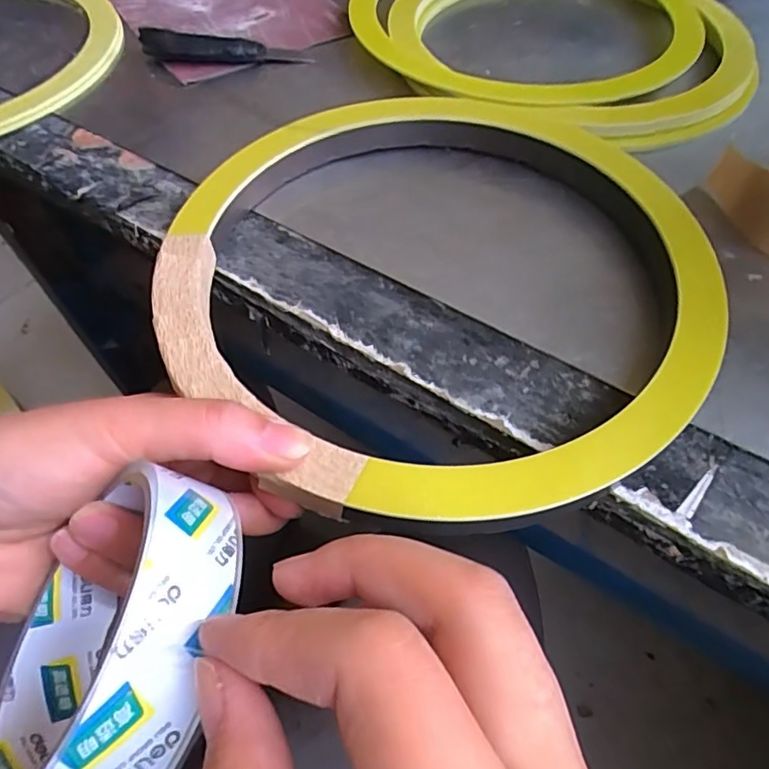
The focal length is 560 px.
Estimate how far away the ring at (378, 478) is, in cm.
23.8
